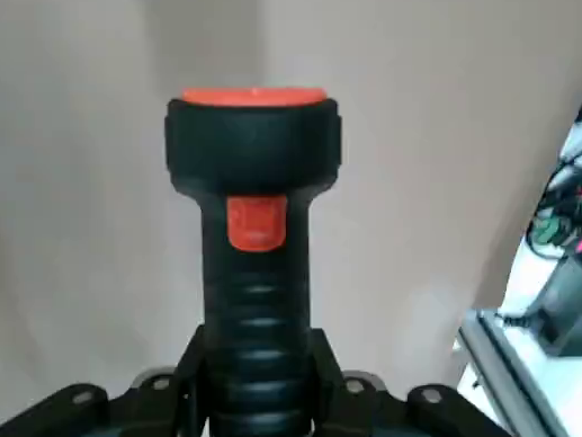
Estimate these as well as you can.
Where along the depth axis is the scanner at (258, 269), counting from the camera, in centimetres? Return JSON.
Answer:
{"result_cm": 11.8}
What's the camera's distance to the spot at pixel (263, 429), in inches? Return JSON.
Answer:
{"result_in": 4.8}
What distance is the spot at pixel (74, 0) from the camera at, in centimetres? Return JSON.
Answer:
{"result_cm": 27.0}
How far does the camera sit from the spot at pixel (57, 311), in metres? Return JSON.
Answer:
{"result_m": 0.417}
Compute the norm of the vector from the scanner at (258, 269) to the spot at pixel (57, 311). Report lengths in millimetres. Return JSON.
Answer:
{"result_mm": 375}
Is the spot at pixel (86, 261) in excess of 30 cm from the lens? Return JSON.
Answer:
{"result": true}
